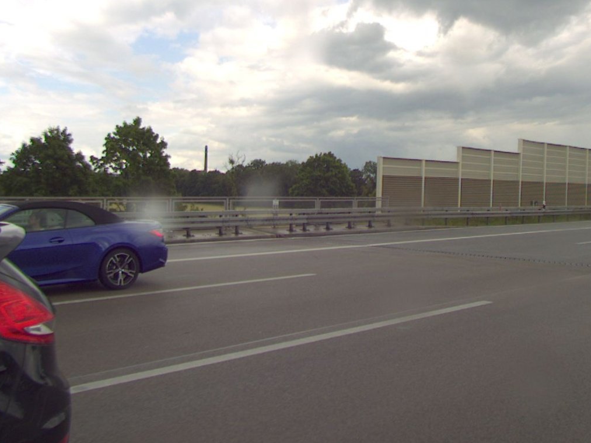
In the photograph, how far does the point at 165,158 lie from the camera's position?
175 feet

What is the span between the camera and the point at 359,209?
2695 cm

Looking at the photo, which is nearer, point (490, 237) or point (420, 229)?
point (490, 237)

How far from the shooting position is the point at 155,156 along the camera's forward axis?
51108mm

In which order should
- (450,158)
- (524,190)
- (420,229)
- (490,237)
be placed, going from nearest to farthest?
(490,237)
(420,229)
(450,158)
(524,190)

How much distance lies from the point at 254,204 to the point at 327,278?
1285cm

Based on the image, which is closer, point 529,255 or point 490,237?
point 529,255

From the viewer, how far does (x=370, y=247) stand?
1623 centimetres

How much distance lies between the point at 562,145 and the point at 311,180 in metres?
31.3

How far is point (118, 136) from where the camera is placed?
5199 cm

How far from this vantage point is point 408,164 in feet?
113

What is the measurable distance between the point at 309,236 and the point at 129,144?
37231mm

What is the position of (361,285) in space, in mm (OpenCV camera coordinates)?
(1067, 994, 9528)

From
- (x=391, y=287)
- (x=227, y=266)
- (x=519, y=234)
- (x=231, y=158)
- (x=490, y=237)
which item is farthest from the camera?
(x=231, y=158)

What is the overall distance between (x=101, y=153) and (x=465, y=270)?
4659 centimetres

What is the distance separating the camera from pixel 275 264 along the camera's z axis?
12285mm

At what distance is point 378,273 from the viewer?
10857 mm

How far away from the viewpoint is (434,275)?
35.2 ft

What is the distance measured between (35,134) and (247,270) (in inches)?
1569

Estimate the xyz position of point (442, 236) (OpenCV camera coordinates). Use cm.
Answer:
(517, 49, 2052)

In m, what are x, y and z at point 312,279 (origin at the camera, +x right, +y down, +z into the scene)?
(0.29, 0.97, 10.15)

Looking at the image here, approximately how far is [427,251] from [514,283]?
205 inches

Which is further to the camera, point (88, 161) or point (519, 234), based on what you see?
point (88, 161)
